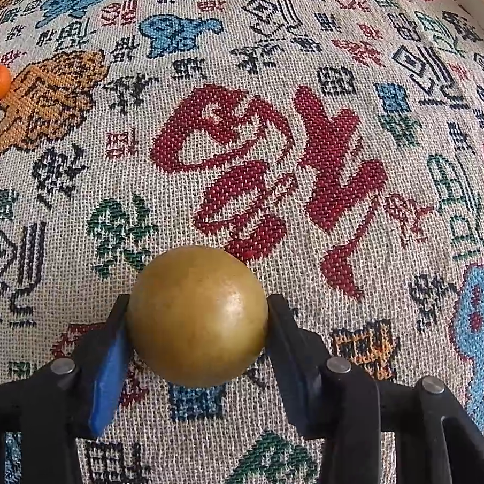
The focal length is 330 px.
I'd like to know the width of the yellow-green fruit @ (198, 308). Measure in centimetres. Return JSON.
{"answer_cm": 4.5}

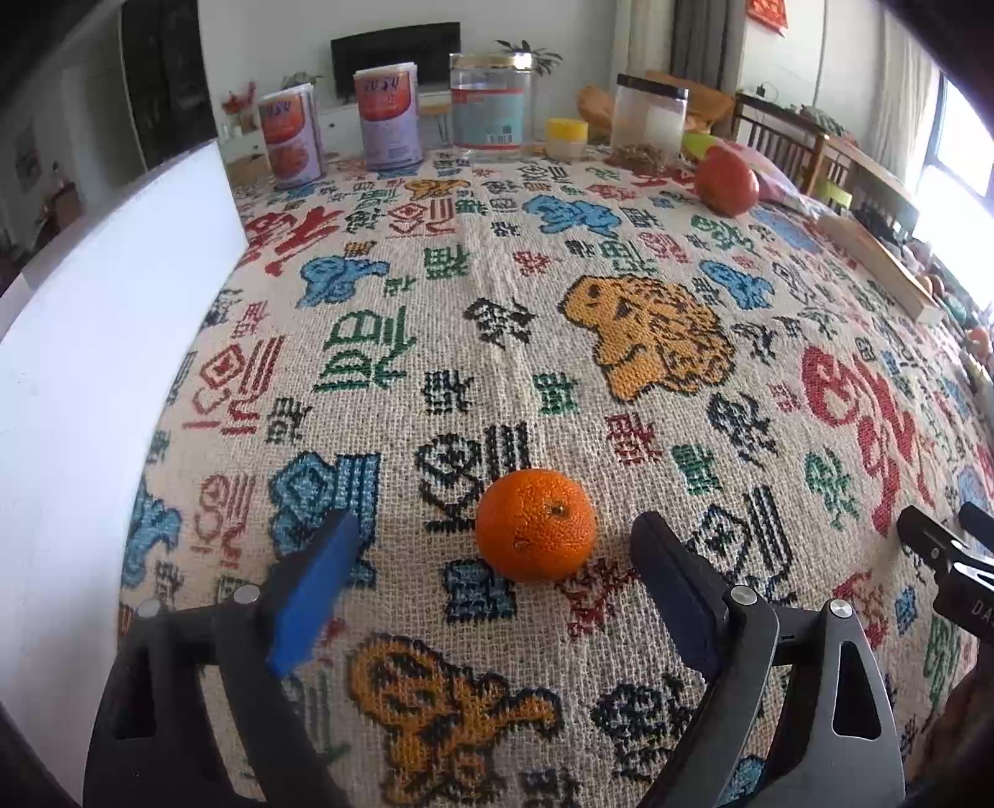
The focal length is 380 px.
I'd like to know the width of the round tangerine @ (536, 523). Measure in centimetres. Return JSON.
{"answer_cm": 3.2}

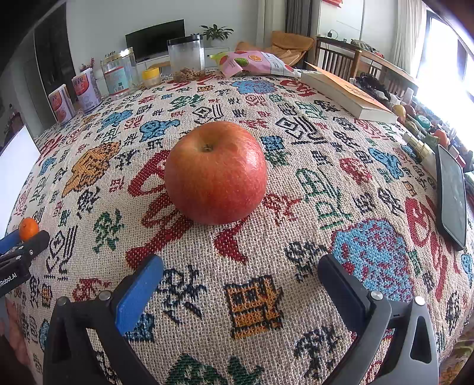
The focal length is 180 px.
I'd like to know the width of the smooth red apple. Measure in centimetres. Return JSON.
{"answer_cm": 6.0}

